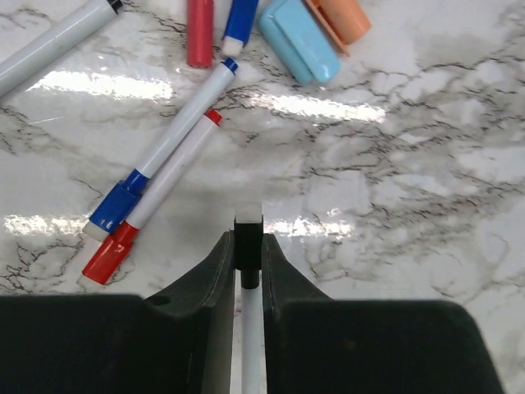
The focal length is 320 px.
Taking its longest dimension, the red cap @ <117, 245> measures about 0.03 metres.
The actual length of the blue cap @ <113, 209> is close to 0.03 metres.
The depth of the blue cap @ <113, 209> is 0.16 metres.
